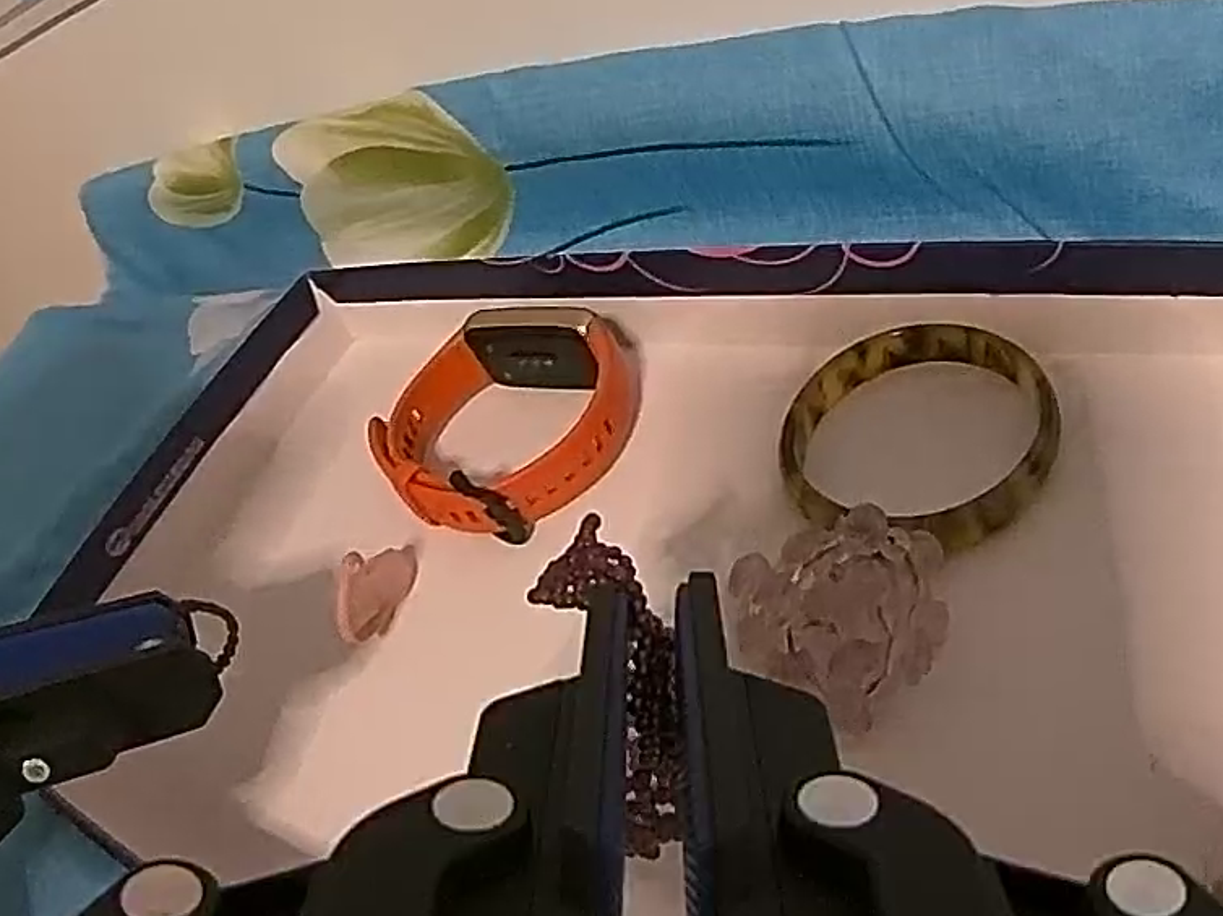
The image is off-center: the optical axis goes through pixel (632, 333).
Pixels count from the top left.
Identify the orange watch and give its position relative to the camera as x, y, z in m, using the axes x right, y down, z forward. (-0.037, -0.005, 0.268)
